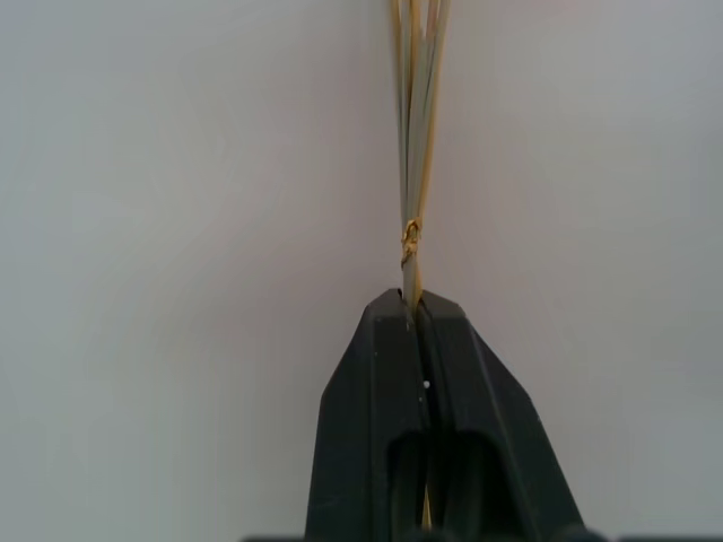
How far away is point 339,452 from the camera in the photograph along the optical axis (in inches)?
2.37

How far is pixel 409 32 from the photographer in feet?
0.302

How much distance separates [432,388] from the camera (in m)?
0.069

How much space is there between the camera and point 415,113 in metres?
0.090

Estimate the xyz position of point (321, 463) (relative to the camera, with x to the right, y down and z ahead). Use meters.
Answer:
(-0.005, 0.025, 0.059)

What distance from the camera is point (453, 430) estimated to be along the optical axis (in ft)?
0.202

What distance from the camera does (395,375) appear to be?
67 mm

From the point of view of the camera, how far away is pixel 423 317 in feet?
0.264

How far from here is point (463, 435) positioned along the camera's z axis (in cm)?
6.1

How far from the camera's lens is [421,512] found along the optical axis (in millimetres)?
66
